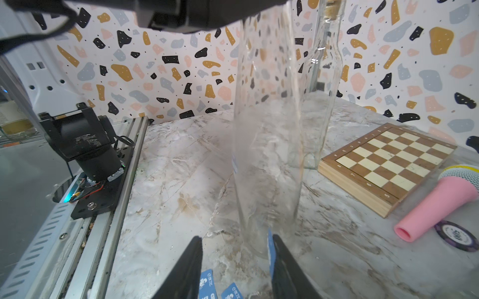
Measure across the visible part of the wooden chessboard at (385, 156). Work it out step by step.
Physical size ≈ 13.4 cm
Endpoints: (364, 135), (415, 187)
Apparent size = sqrt((415 - 364)^2 + (187 - 135)^2) = 73 px
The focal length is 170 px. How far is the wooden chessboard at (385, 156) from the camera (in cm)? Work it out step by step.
Distance from the camera = focal length * physical size / apparent size = 170 * 13.4 / 73 = 31.2 cm
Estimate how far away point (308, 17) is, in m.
0.642
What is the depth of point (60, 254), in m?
0.246
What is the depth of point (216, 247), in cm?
23.9
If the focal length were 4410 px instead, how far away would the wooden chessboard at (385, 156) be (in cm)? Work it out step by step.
Distance from the camera = focal length * physical size / apparent size = 4410 * 13.4 / 73 = 809.5 cm
